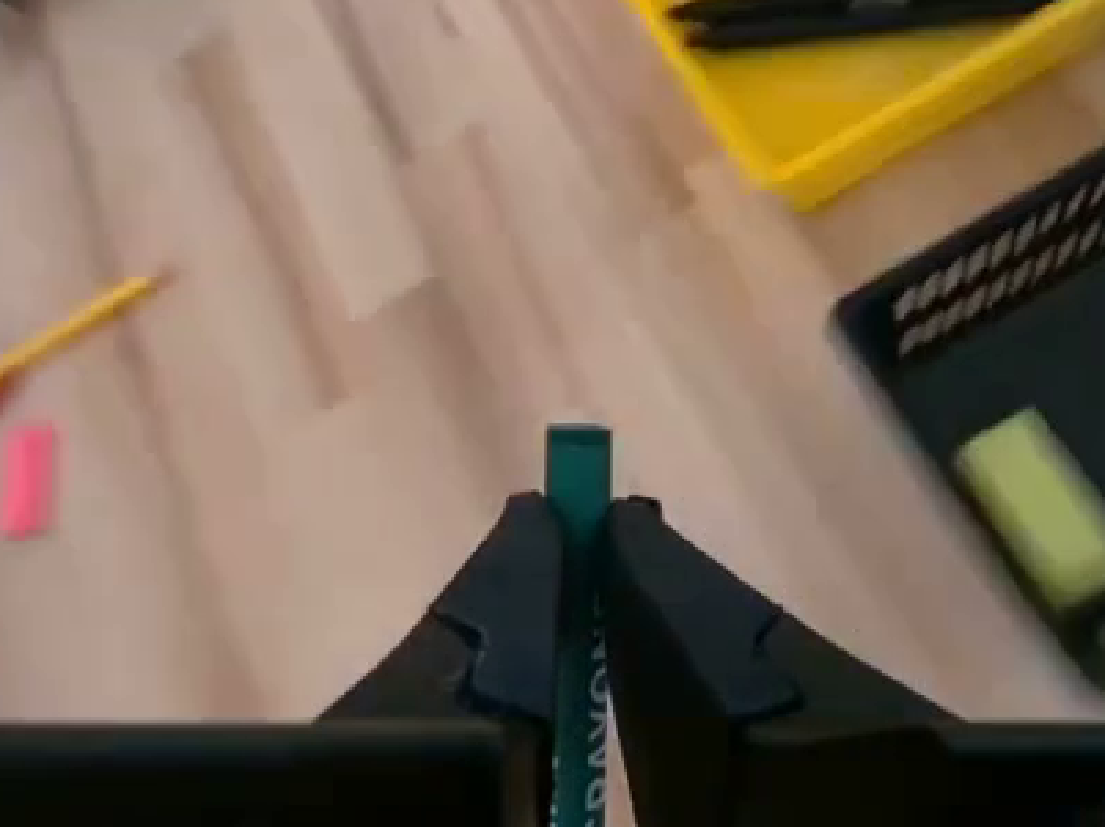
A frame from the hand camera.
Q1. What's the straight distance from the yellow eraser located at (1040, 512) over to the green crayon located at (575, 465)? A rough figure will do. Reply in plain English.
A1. The vector from the yellow eraser to the green crayon has a length of 20 cm.

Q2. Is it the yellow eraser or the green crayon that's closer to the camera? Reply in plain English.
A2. Between the green crayon and the yellow eraser, the nearer to the camera turns out to be the green crayon.

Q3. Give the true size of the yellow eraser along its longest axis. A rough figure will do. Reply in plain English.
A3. From one end to the other, the yellow eraser is roughly 5 cm.

